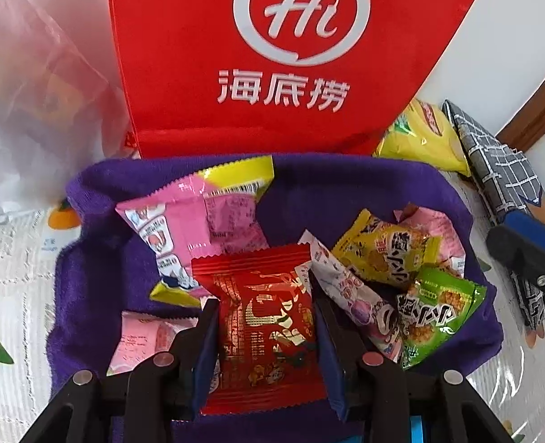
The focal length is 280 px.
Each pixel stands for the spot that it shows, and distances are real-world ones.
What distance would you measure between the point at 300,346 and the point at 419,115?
315 mm

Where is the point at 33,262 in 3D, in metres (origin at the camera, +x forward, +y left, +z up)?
(0.164, 0.198, -0.031)

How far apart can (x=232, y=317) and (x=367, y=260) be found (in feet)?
0.440

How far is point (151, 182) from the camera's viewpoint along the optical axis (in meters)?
0.196

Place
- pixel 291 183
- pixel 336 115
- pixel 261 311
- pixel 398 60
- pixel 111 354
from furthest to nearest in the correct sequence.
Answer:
pixel 291 183 > pixel 336 115 > pixel 398 60 > pixel 111 354 > pixel 261 311

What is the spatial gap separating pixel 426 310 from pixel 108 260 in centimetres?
22.1

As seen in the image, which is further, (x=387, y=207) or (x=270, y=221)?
(x=387, y=207)

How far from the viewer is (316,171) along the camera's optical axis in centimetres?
23.2

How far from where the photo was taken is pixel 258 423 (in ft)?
0.459

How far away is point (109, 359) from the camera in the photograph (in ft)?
0.423

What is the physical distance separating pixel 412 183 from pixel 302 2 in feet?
0.676

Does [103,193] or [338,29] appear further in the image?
[103,193]

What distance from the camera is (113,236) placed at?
0.568 feet

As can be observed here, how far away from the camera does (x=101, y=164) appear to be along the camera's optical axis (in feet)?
0.583

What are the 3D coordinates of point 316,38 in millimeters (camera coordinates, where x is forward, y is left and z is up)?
(146, -28, 117)

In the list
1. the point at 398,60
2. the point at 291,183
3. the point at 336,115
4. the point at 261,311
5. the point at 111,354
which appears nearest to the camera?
the point at 261,311

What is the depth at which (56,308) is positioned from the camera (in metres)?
0.124

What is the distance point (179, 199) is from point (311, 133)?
12.6cm

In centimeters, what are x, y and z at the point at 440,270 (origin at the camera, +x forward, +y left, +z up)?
(16.4, -11.7, -3.2)

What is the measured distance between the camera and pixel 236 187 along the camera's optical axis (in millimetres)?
157

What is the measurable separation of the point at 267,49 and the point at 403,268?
177mm

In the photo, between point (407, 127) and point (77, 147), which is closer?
point (77, 147)

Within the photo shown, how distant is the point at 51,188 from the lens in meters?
0.169
